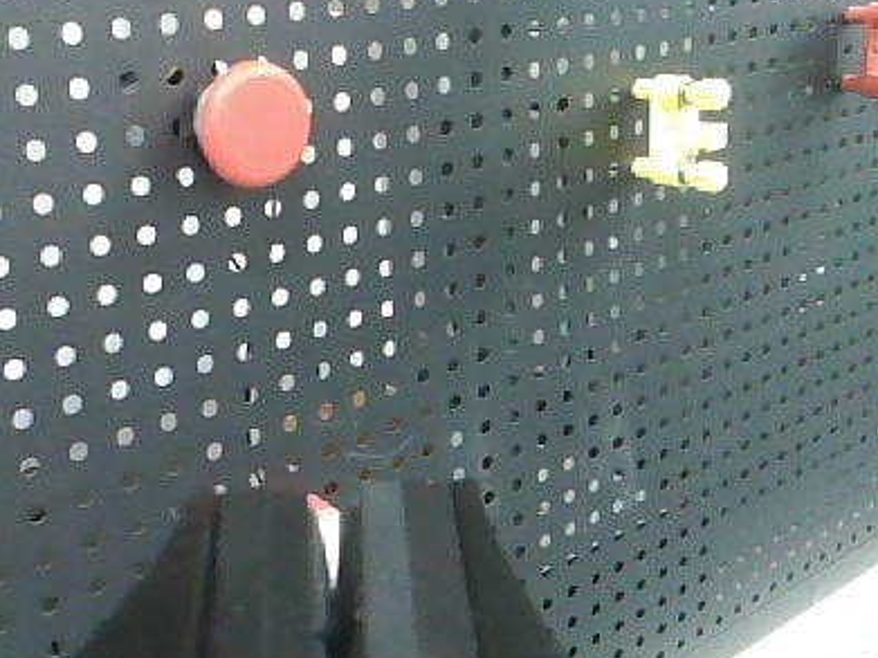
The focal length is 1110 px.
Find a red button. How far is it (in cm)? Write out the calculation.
Pixel: (252, 122)
Edge pixels: (211, 168), (298, 81)
Size in pixels = sqrt((298 - 211)**2 + (168 - 81)**2) = 123 px
Actual size ~ 3.8 cm
Distance = focal length * actual size / size in pixels = 1110 * 3.8 / 123 = 34.3 cm
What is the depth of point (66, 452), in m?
0.340
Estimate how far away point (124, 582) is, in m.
0.360
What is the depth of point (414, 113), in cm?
39.5
